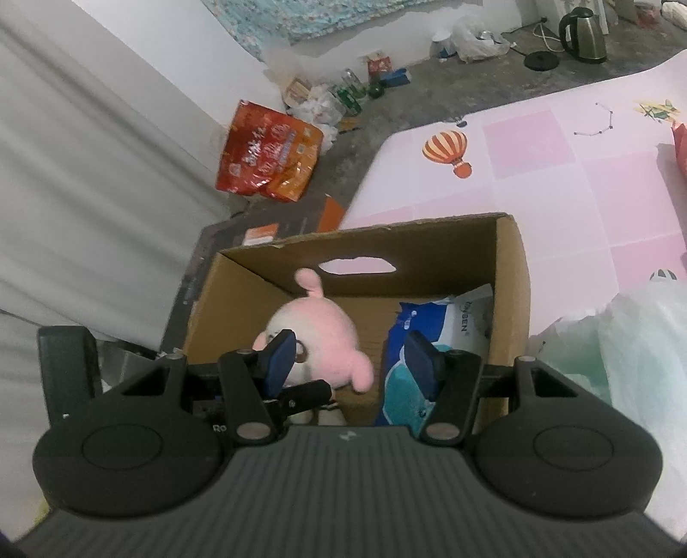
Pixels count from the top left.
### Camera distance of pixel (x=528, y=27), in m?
1.057m

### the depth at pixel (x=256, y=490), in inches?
1.6in

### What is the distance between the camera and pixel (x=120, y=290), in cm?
104.0cm

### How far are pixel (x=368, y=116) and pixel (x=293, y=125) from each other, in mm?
358mm

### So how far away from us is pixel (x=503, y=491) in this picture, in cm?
3.9cm

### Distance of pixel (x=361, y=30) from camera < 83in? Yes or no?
Yes

